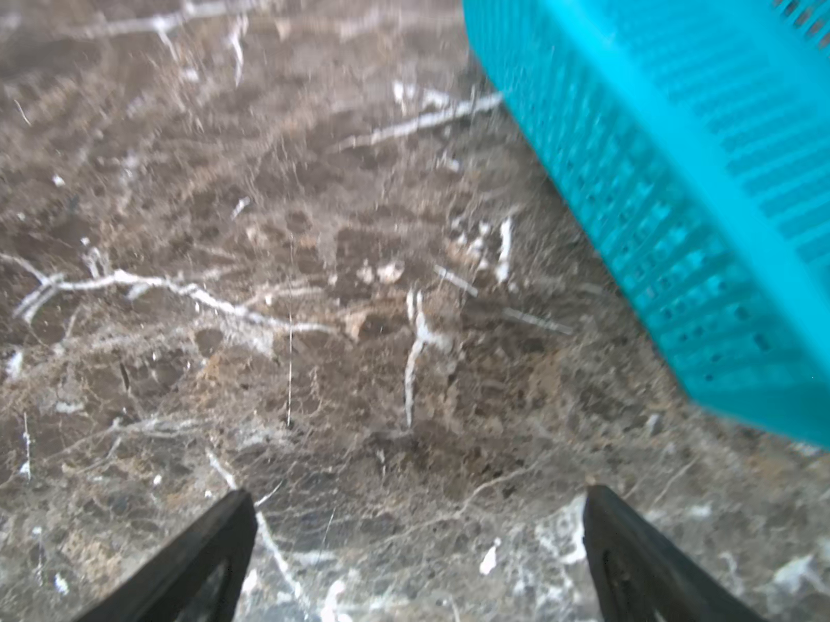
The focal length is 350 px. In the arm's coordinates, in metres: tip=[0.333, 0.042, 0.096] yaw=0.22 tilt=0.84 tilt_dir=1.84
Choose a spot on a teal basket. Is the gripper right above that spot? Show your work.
Teal basket: at (717, 124)
Going straight down, the gripper lands at: (424, 483)
Offset right in the picture ≈ 0.195 m
Offset up in the picture ≈ 0.198 m
Picture right, in the arm's axes = (cos(yaw), sin(yaw)) = (cos(0.22), sin(0.22)) = (0.976, 0.218)
Picture up, in the arm's axes = (-sin(yaw), cos(yaw)) = (-0.218, 0.976)
Move = offset right × picture right + offset up × picture up = 0.195 × (0.976, 0.218) + 0.198 × (-0.218, 0.976) = (0.147, 0.236) m
Goal = tip + move = (0.333, 0.042) + (0.147, 0.236) = (0.480, 0.278) m
Distance to move = √(0.147² + 0.236²) = 0.278 m
Lined up (within 0.02 m)? 0.278 ≥ 0.02, so no
